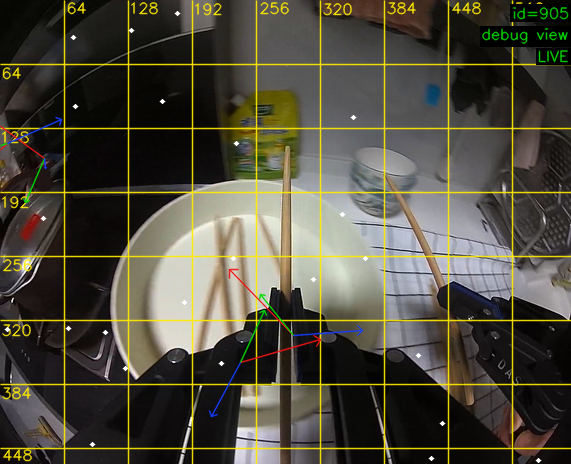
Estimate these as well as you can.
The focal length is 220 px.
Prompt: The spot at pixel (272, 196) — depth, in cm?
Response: 30.1

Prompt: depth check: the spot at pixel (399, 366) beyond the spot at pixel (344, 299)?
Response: no

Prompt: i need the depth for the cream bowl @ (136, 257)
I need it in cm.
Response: 22.0

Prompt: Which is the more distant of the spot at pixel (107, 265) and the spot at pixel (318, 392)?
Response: spot at pixel (107, 265)

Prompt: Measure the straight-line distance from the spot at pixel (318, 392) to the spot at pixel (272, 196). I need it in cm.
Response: 24.9

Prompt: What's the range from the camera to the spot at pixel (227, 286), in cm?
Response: 25.2

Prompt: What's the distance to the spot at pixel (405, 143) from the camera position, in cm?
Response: 37.6

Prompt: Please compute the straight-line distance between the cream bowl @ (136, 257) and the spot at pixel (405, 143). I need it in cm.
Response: 51.1

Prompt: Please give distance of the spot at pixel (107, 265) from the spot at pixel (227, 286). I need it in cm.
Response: 17.7

